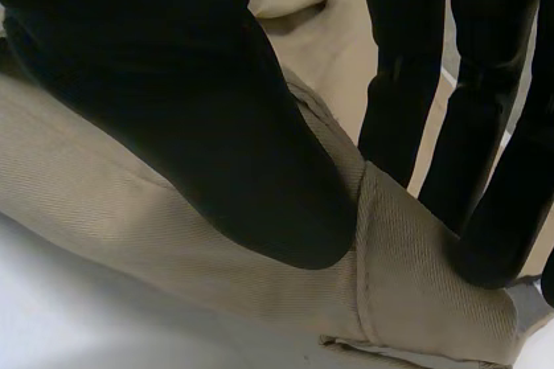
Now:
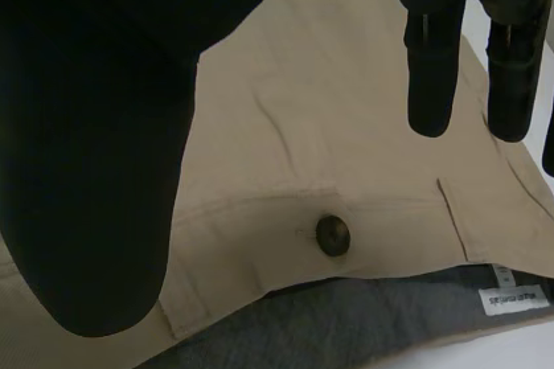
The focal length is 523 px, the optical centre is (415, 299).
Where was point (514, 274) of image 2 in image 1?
moved
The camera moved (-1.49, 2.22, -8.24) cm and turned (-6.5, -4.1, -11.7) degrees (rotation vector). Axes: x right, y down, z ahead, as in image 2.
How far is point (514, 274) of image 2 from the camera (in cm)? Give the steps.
Match in image 1: it moved, so can't triangulate
Estimated depth ≈ 34.8 cm
